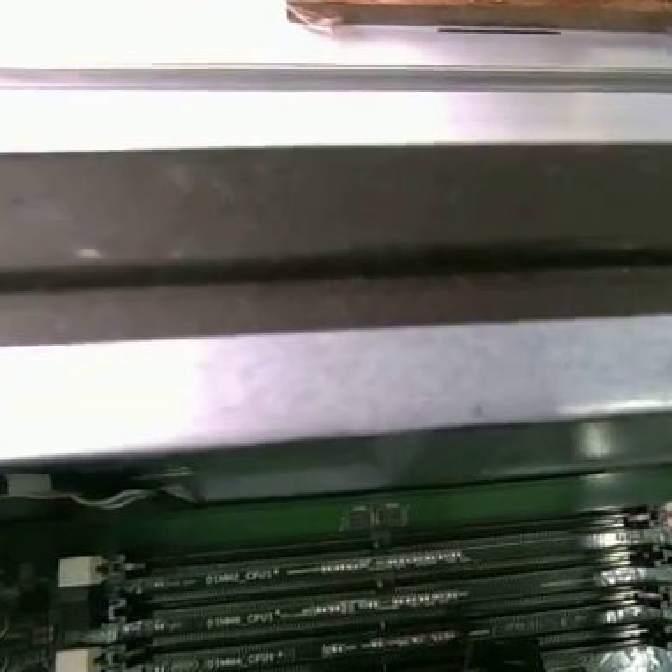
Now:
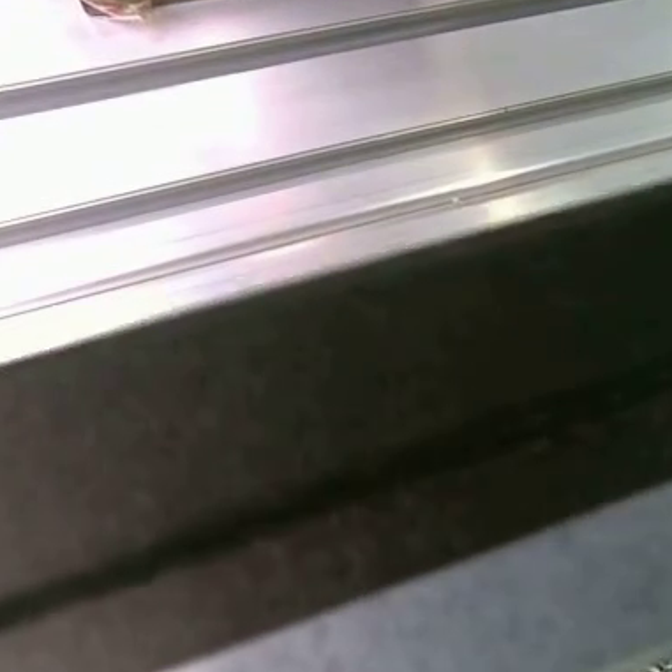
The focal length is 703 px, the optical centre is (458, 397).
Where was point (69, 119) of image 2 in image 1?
[253, 100]
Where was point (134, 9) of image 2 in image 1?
[327, 22]
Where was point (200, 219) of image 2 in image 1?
hidden
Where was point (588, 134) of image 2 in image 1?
out of view
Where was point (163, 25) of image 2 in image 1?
[347, 39]
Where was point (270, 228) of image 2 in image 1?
hidden
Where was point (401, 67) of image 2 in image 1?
[541, 114]
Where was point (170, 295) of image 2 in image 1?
hidden
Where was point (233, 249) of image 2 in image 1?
hidden
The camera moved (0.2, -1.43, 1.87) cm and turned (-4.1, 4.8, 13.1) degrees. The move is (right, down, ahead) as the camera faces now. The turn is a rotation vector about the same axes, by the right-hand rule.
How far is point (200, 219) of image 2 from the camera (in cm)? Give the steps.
In image 1: hidden, so can't triangulate
Depth by eye ≈ 19.5 cm
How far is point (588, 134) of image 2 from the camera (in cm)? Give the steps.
In image 1: out of view, so can't triangulate
Depth by eye ≈ 21.7 cm
